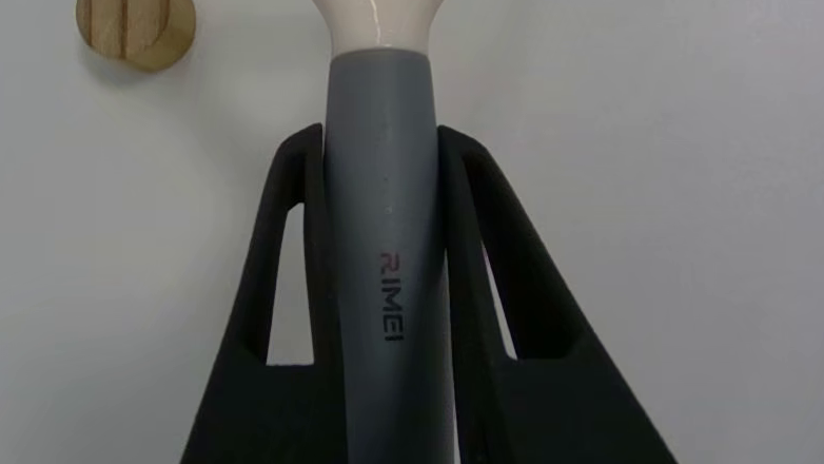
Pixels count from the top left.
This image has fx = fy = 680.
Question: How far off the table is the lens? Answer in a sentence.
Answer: It's 0.212 m up.

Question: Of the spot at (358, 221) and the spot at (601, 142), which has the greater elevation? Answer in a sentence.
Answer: It's the spot at (358, 221).

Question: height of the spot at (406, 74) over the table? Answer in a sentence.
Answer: Its height is 0.095 m.

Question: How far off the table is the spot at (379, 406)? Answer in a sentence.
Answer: Its height is 0.108 m.

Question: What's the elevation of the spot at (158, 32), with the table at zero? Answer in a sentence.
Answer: Its height is 0.022 m.

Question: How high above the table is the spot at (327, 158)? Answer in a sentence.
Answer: It's 0.097 m up.

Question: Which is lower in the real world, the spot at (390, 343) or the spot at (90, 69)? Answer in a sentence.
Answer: It's the spot at (90, 69).

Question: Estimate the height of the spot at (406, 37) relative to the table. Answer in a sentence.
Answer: It's 0.093 m up.

